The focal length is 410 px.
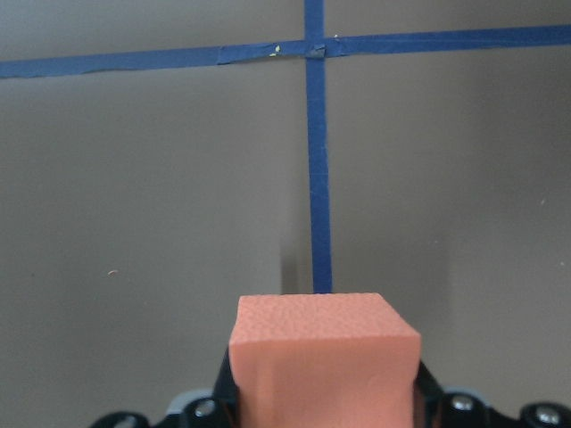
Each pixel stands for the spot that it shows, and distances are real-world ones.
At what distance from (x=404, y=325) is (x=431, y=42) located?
0.493 feet

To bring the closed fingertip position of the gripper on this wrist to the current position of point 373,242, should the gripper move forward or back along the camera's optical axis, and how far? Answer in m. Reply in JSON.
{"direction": "forward", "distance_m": 0.052}

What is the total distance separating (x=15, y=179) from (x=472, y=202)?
24.0 centimetres

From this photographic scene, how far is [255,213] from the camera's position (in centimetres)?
21.5

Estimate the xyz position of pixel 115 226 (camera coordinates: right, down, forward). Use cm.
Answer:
(-9.0, 0.6, 21.9)

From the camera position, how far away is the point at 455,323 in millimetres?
212

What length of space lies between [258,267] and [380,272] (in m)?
0.063

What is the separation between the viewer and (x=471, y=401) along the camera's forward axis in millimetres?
108

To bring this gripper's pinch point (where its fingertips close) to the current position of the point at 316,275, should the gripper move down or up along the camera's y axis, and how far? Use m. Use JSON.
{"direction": "up", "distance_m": 0.027}

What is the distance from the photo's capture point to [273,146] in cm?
21.4

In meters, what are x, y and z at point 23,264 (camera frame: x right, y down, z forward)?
(-0.141, 0.026, 0.222)

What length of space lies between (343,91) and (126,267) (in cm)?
14.6

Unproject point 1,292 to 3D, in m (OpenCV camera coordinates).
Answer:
(-0.154, 0.042, 0.223)

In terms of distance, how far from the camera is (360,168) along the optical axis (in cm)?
21.2

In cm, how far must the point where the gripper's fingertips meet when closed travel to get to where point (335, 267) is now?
6.3

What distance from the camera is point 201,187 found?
0.216 meters

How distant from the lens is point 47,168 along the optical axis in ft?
0.721

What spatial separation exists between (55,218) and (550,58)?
0.267 m

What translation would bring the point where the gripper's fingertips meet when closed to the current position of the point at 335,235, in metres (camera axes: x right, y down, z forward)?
(0.013, -0.047, 0.053)

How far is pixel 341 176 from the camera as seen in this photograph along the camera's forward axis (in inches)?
8.36

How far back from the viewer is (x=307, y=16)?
21.1 centimetres

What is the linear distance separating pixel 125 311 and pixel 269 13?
173mm
